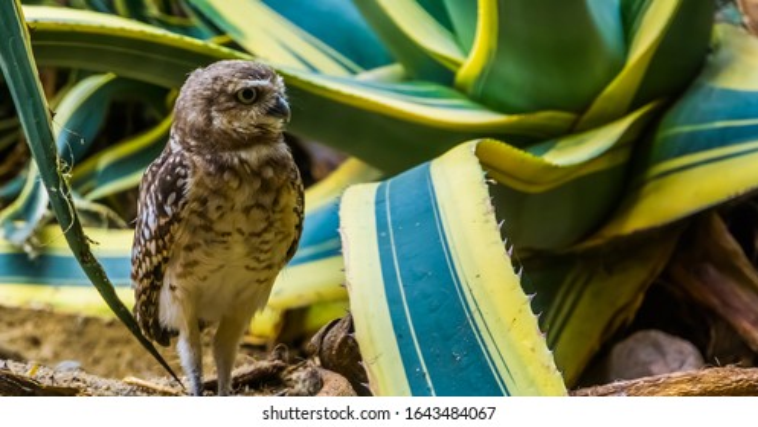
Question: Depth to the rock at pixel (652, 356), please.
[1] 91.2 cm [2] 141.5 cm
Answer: [2]

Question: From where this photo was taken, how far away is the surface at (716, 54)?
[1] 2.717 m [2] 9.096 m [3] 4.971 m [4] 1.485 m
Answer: [4]

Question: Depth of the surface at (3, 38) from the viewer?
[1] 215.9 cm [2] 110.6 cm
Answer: [2]

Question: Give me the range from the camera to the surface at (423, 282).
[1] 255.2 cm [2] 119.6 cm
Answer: [2]

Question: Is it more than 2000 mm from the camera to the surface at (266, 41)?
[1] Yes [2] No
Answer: [2]

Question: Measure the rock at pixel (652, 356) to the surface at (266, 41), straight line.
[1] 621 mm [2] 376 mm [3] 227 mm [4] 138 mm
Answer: [2]

